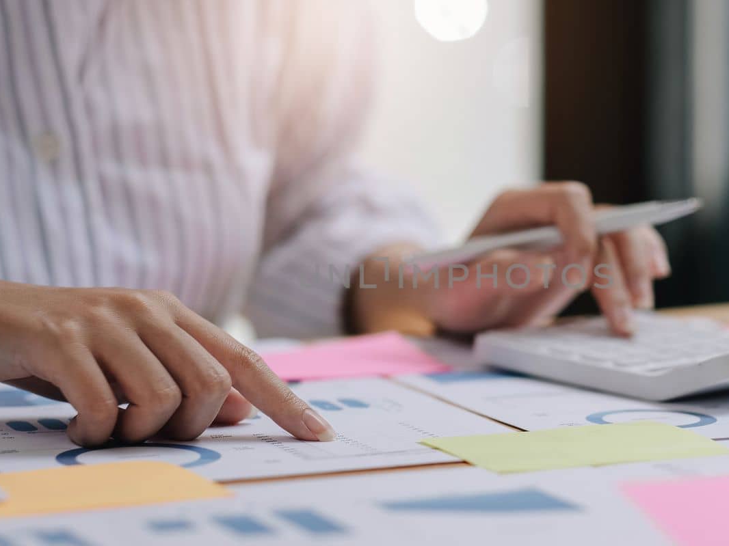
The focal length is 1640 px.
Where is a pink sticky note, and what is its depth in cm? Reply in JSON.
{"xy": [354, 358], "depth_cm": 78.9}
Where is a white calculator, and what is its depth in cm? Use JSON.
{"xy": [667, 355], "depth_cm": 73.0}
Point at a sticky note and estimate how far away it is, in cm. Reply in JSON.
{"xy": [577, 445], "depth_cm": 58.5}
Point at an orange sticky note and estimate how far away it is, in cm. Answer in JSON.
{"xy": [91, 489], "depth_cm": 52.1}
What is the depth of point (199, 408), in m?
0.588
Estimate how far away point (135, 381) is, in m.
0.577
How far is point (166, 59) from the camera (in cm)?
95.5
